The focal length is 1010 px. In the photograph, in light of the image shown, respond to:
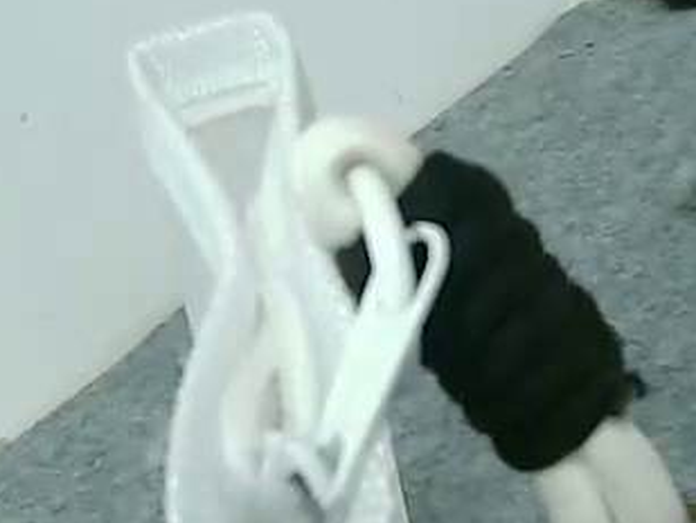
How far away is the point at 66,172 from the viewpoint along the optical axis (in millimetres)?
540

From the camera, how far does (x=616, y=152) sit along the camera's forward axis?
19.69 inches

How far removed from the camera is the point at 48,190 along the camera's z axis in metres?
0.537

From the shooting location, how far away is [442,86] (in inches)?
26.19

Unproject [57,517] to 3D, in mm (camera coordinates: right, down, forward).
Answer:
(-129, 113, 446)

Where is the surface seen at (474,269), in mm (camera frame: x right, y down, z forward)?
(14, 1, 114)

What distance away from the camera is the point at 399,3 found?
634 mm

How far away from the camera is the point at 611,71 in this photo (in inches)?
22.10

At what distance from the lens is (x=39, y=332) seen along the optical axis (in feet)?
1.790

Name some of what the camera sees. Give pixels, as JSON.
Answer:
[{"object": "translucent white pouch", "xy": [251, 415]}]

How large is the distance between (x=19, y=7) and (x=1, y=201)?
93 millimetres

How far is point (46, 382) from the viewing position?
1.815ft
